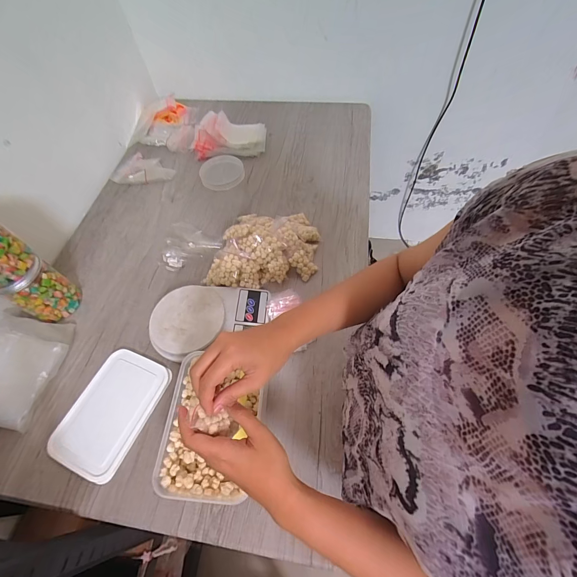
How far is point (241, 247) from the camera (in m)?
0.59
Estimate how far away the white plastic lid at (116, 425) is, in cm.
49.9
